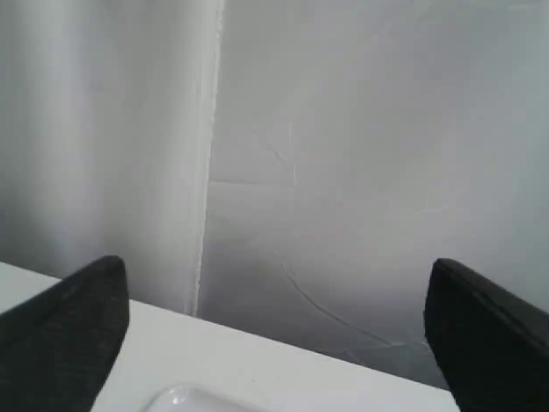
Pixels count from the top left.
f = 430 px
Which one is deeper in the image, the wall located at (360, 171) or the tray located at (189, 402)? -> the wall
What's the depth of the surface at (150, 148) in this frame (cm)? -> 57 cm
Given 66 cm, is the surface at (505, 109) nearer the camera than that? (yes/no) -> yes
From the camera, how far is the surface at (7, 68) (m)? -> 0.56 m
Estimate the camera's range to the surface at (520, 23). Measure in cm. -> 43 cm
